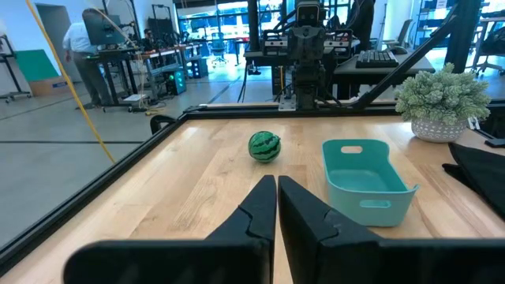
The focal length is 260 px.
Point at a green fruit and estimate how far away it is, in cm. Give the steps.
Location: (263, 141)
Endpoints: (248, 147), (280, 147)
Apparent size = 280 − 248 = 32 px
True size ≈ 5.8 cm
Depth = focal length × true size ÷ apparent size = 260 × 5.8 ÷ 32 = 47.1 cm
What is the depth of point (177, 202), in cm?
39.1
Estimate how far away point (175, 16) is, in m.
4.62
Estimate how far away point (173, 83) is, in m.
4.69
